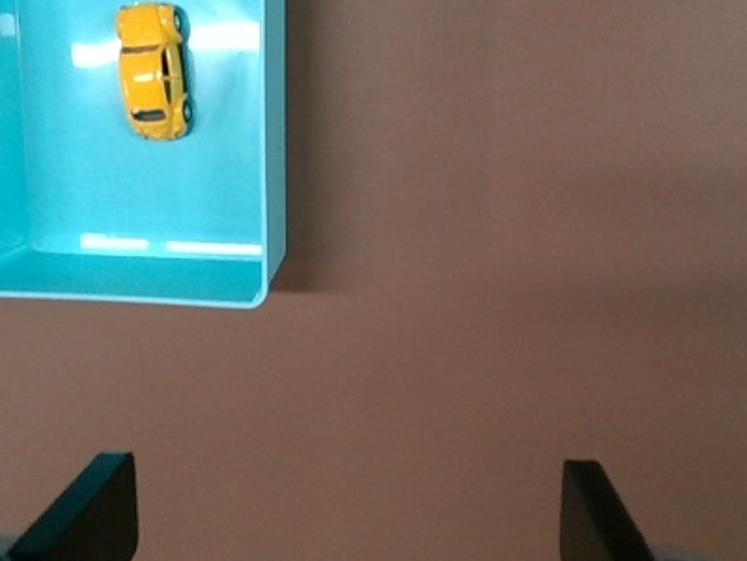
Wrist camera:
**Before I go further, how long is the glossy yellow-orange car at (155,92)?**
about 4.0 inches

